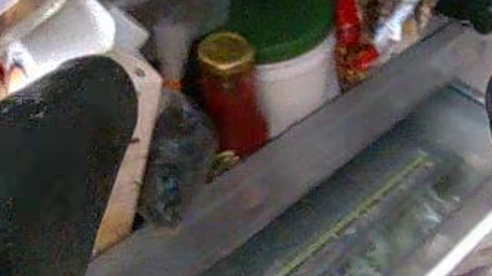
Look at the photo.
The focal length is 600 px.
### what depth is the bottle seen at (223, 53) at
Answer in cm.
40.9

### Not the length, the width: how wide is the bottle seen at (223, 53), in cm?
3.8

